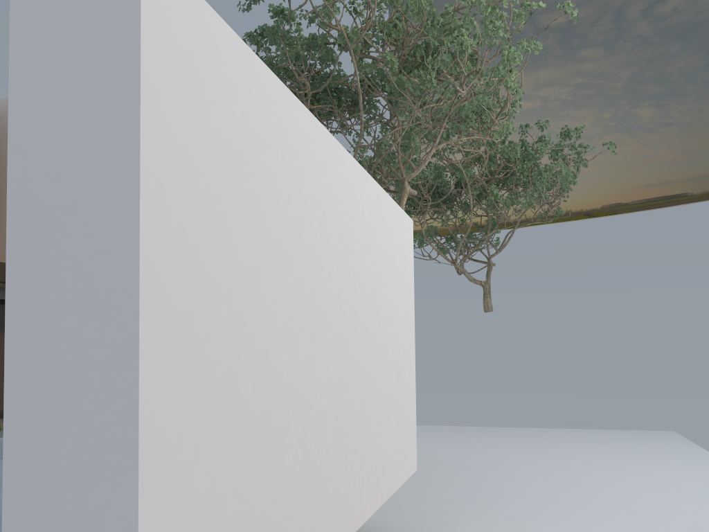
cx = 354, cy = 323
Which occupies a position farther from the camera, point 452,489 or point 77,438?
point 452,489

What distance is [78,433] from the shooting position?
5.91 feet

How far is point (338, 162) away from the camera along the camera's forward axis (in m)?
3.63

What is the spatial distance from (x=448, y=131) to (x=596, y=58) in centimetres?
792

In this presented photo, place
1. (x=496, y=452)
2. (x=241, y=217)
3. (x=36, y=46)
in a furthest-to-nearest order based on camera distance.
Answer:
1. (x=496, y=452)
2. (x=241, y=217)
3. (x=36, y=46)

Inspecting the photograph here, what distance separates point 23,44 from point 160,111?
0.49 m

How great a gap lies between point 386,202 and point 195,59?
282 centimetres

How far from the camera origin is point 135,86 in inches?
70.7

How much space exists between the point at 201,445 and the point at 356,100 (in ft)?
24.9

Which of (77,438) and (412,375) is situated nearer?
(77,438)

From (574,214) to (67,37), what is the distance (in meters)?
17.7

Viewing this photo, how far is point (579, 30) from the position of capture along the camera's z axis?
17871mm

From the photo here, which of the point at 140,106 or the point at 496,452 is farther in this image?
the point at 496,452

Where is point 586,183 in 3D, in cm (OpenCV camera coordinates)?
(669, -403, 1761)

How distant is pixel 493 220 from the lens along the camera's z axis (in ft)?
48.1

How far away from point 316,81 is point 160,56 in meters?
6.91

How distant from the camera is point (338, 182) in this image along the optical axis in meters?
3.62

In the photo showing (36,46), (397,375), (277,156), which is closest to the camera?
(36,46)

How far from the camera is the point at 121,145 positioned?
5.91 feet

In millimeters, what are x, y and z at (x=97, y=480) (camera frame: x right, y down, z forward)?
(-748, 455, 1778)

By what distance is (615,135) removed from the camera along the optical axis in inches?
676

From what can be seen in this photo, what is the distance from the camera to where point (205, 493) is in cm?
209

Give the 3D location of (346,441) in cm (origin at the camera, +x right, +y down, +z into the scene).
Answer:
(-5, 70, 364)
